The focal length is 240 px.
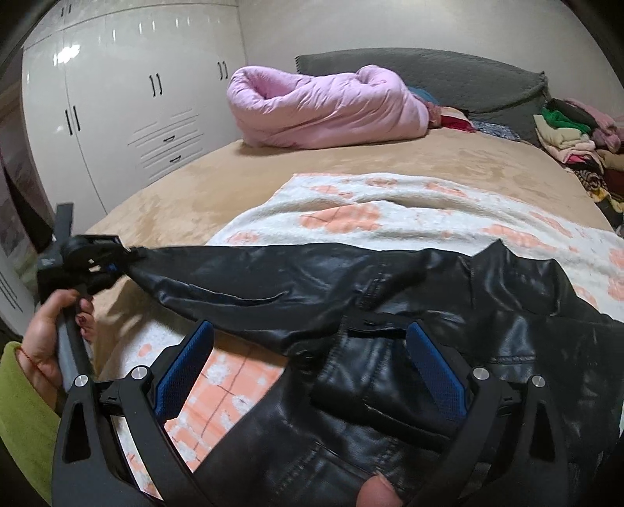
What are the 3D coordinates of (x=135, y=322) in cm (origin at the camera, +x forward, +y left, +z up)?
(28.6, 27.0, -10.4)

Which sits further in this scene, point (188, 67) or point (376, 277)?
point (188, 67)

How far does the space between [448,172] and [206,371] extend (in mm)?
736

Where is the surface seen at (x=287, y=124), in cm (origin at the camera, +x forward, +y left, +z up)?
(83.8, 8.9, 51.4)

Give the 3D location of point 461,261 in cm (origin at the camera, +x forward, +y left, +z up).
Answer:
(27.9, -20.7, -0.9)

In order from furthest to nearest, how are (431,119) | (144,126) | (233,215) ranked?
1. (144,126)
2. (431,119)
3. (233,215)

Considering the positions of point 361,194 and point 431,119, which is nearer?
point 361,194

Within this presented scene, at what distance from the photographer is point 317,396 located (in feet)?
0.573

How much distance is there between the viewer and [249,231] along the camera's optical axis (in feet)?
1.396

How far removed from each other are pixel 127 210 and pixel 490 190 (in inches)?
48.47

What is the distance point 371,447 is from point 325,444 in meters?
0.038

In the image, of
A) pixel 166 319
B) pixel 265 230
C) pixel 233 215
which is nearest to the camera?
pixel 166 319

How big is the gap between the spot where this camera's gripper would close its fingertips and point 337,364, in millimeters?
80

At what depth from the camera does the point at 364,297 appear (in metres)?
0.250

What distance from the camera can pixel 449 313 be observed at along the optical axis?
22.2 centimetres

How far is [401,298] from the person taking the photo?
255 mm

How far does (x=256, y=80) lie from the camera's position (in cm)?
84.4

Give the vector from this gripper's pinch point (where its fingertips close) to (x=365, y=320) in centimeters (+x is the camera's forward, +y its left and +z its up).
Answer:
(8.6, -5.1, -2.5)

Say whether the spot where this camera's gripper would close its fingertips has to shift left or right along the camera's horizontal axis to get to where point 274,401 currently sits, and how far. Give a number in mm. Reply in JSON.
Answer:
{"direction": "left", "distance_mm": 32}

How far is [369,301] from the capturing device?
24.9 centimetres

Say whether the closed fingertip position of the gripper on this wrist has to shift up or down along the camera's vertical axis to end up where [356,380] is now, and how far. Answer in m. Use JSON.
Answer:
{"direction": "down", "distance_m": 0.063}

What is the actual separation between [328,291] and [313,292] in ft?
0.054

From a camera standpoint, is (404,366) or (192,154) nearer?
(404,366)

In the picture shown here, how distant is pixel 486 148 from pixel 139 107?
2.453 meters

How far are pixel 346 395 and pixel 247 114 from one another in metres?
0.976

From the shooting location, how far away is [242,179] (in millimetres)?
704

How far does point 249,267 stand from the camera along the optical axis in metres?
0.328
